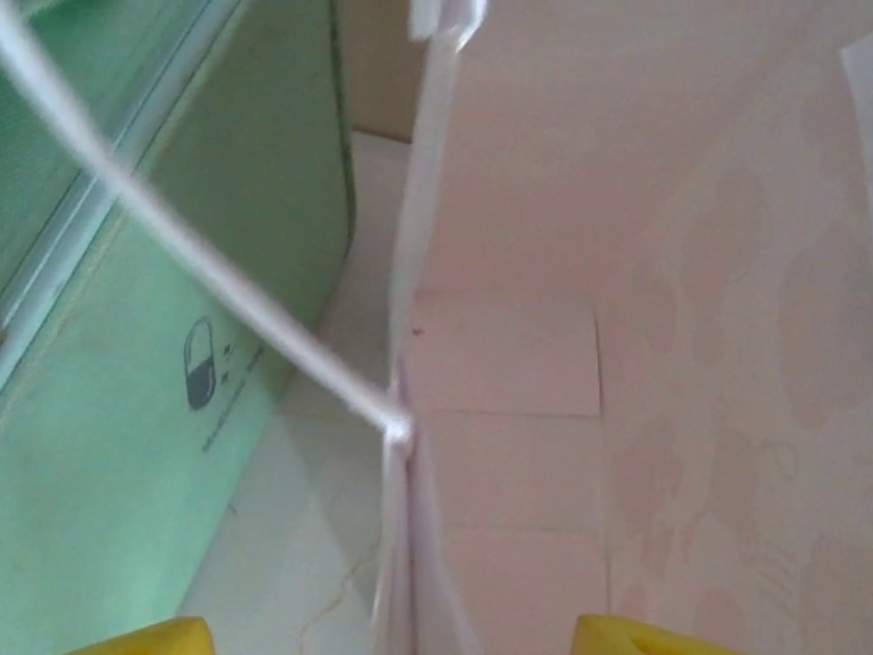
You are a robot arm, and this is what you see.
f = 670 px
the bag at (73, 490) lateral offset from jaws (centimeters; count right as positive): -8.8
TCP to the bag at (73, 490) along tool axis (centimeters): 8.6
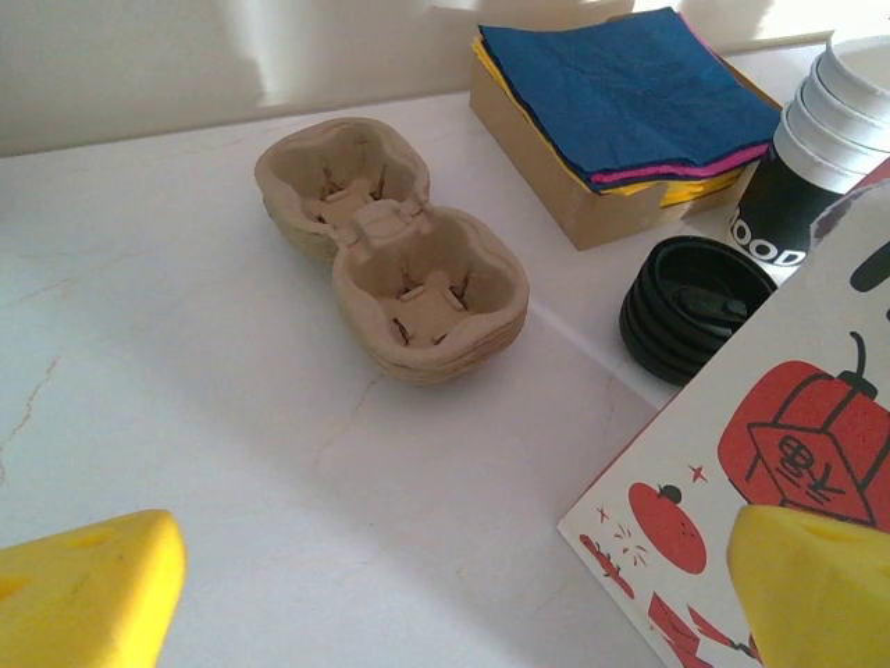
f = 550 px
the brown pulp cup carrier at (431, 288) lateral offset from jaws (centimeters; count right as positive): -1.3
TCP to the brown pulp cup carrier at (431, 288) along tool axis (centimeters): 27.6
